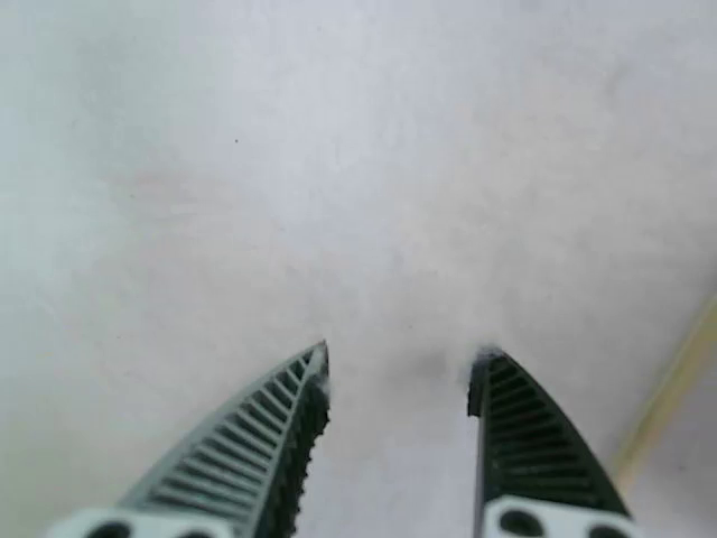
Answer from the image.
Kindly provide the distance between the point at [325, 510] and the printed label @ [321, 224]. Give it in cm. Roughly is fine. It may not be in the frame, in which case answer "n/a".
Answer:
n/a
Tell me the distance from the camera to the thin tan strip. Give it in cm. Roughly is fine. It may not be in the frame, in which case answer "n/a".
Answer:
12 cm
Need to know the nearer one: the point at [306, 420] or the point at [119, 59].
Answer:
the point at [306, 420]
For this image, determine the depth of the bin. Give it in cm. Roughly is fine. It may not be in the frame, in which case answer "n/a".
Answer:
n/a
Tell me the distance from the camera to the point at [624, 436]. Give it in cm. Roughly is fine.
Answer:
13 cm
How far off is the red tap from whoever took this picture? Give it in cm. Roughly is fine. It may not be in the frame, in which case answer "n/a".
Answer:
n/a
